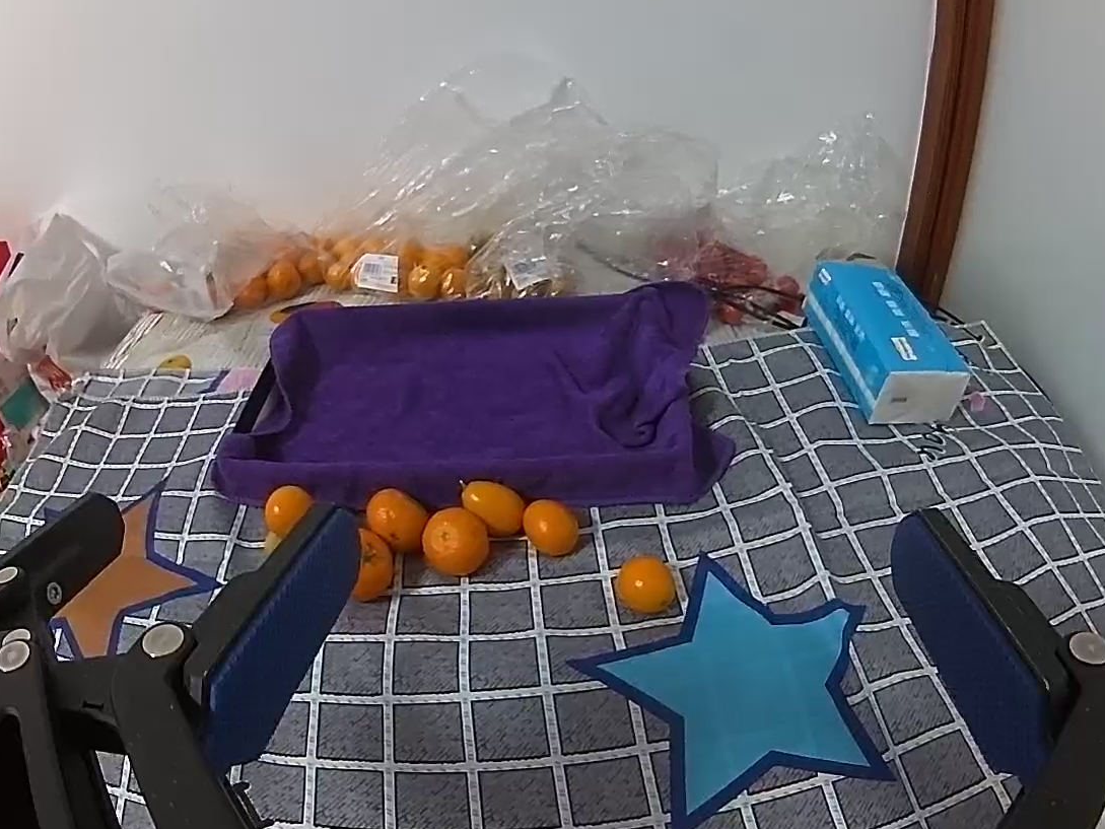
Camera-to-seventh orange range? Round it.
33 cm
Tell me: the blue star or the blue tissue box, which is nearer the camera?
the blue star
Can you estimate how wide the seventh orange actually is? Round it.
3 cm
